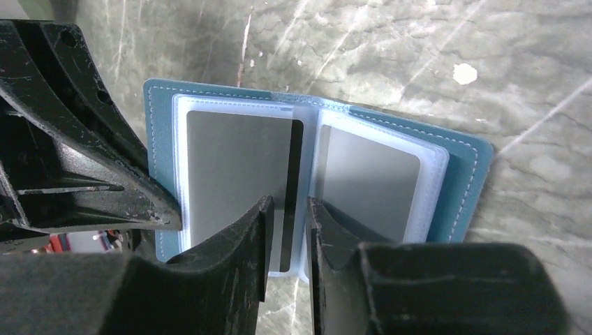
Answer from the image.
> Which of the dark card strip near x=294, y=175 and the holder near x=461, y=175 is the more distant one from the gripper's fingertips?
The holder
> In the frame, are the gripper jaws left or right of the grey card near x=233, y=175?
Right
